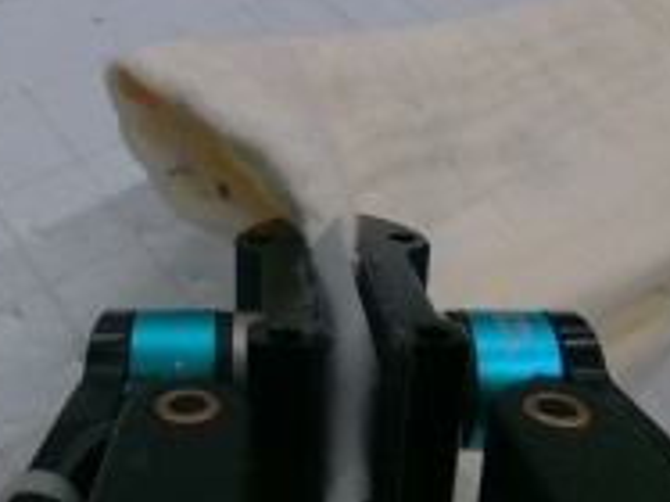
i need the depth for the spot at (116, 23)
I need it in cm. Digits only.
18.2

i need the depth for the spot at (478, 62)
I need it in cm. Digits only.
17.4

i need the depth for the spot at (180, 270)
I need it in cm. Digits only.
13.9

